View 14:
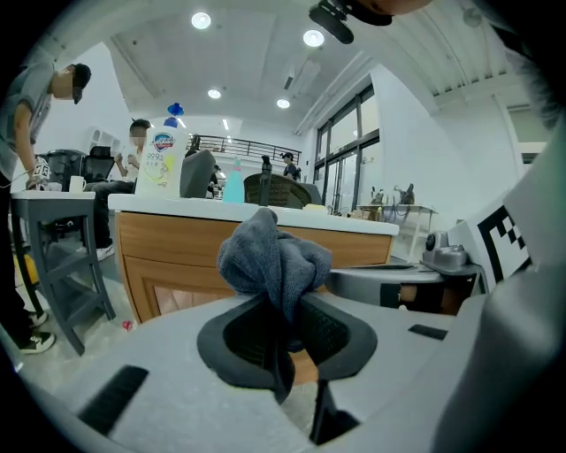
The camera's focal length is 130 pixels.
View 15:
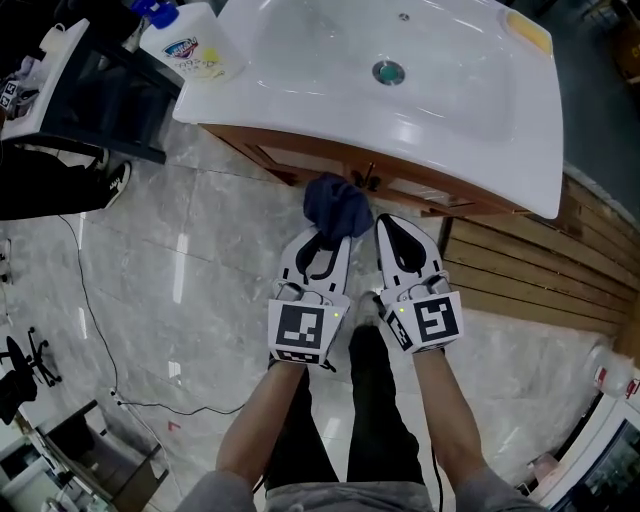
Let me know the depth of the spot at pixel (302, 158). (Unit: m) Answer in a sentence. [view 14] It's roughly 5.72m from the lens.
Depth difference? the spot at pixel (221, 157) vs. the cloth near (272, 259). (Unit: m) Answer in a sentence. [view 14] The spot at pixel (221, 157) sits 5.01m further back.
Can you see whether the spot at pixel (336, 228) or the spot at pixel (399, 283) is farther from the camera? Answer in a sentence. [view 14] It would be the spot at pixel (336, 228).
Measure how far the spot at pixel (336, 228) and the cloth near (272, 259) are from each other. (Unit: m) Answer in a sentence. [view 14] They're about 0.17m apart.
